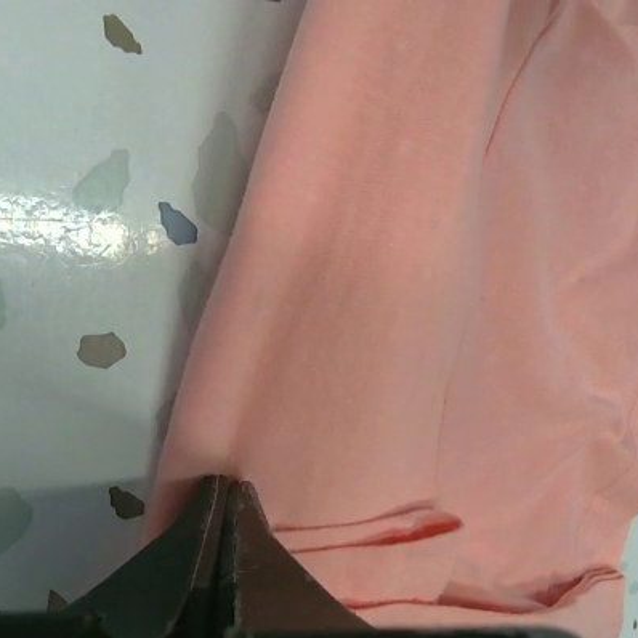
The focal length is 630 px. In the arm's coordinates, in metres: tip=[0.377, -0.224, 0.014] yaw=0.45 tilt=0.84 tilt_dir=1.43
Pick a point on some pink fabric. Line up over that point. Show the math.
Pink fabric: at (478, 263)
Where the gripper would land: (221, 489)
Error right in the picture ≈ 0.087 m
Error up in the picture ≈ 0.056 m
Picture right, in the arm's axes = (cos(yaw), sin(yaw)) = (cos(0.45), sin(0.45)) = (0.900, 0.435)
Picture up, in the arm's axes = (-sin(yaw), cos(yaw)) = (-0.435, 0.900)
Move = error right × picture right + error up × picture up = 0.087 × (0.900, 0.435) + 0.056 × (-0.435, 0.900) = (0.054, 0.088) m
Target = tip + move = (0.377, -0.224) + (0.054, 0.088) = (0.431, -0.136) m
Distance to move = √(0.054² + 0.088²) = 0.103 m
Lined up before the move (within 0.02 m)? 0.103 ≥ 0.02, so no
